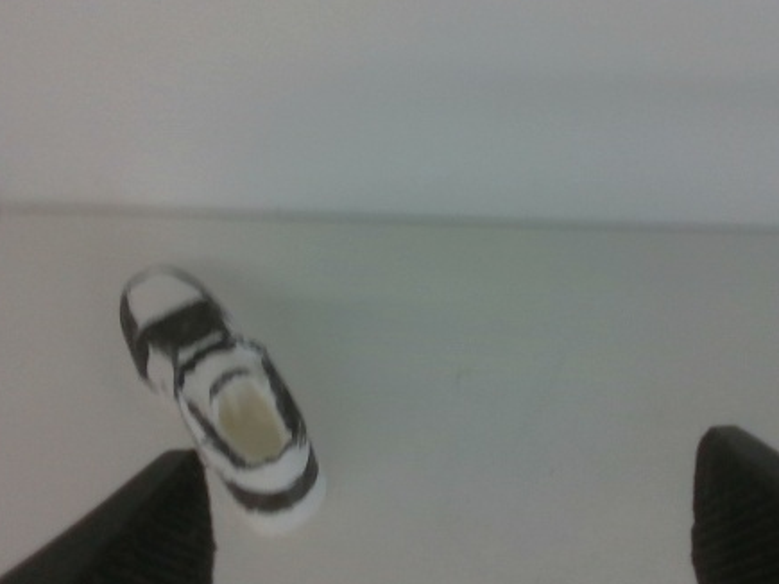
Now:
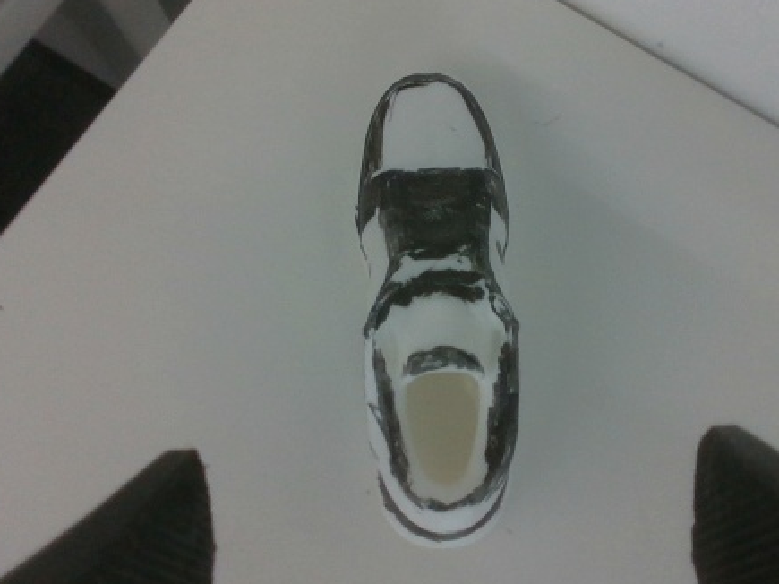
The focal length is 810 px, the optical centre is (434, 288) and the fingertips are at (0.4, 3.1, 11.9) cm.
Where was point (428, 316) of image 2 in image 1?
[209, 365]
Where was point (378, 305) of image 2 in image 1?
[177, 381]
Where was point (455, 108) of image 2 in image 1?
[170, 281]
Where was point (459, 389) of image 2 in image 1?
[248, 393]
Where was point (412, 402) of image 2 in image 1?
[225, 418]
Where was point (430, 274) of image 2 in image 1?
[200, 351]
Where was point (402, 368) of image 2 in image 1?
[208, 402]
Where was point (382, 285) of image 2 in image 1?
[174, 374]
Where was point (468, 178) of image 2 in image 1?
[197, 306]
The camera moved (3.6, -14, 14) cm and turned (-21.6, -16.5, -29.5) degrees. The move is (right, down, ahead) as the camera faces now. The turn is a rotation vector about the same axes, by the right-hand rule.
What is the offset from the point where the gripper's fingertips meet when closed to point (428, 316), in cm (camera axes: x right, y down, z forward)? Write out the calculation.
Match in image 1: (209, 365)
Lens distortion: small
With the camera's turn undone = (209, 365) rotated by (21.6, 16.5, 29.5) degrees = (506, 2)
Shift in y = 2 − 316 = -314 px
Pixels from centre = 2 − 288 = -286 px
Depth = (focal length × move down − pixels from centre × move ahead) ÷ shift = (810 × (-14) − (-286) × 14) ÷ (-314) = (-11340 − (-4004)) ÷ (-314) = -7336 ÷ (-314) = 23.4 cm
Right of the camera = (x − centre x) × depth ÷ focal length = (428 − 434) × 23.4 ÷ 810 = -0.2 cm
Down from the camera = (y − centre y) × depth ÷ focal length = (316 − 288) × 23.4 ÷ 810 = 0.8 cm
From the fingertips = (right, down, depth) − fingertips = (-0.2, 0.8, 23.4) − (0.4, 3.1, 11.9) = (-0.6, -2.3, 11.5) cm
Between the fingers? no
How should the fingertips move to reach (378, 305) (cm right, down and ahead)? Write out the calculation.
Match in image 1: (177, 381)
Lens distortion: small
With the camera's turn undone = (177, 381) rotated by (21.6, 16.5, 29.5) degrees = (471, 3)
Shift in y = 3 − 305 = -302 px
Pixels from centre = 3 − 288 = -285 px
Depth = (focal length × move down − pixels from centre × move ahead) ÷ shift = (810 × (-14) − (-285) × 14) ÷ (-302) = (-11340 − (-3990)) ÷ (-302) = -7350 ÷ (-302) = 24.3 cm
Right of the camera = (x − centre x) × depth ÷ focal length = (378 − 434) × 24.3 ÷ 810 = -1.7 cm
Down from the camera = (y − centre y) × depth ÷ focal length = (305 − 288) × 24.3 ÷ 810 = 0.5 cm
From the fingertips = (right, down, depth) − fingertips = (-1.7, 0.5, 24.3) − (0.4, 3.1, 11.9) = (-2.1, -2.6, 12.4) cm
Between the fingers? no
